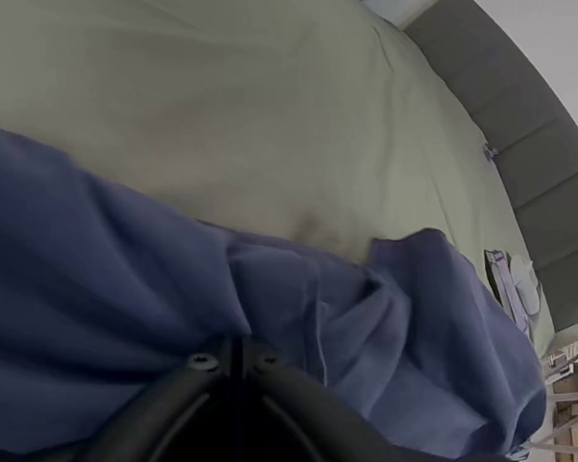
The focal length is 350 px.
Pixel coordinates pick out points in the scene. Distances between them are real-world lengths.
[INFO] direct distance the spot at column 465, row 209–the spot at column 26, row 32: 22.9 inches
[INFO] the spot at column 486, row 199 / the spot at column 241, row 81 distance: 24.6 inches
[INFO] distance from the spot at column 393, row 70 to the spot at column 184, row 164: 22.0 inches
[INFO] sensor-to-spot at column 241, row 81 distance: 8.7 inches
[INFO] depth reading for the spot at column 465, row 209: 20.6 inches
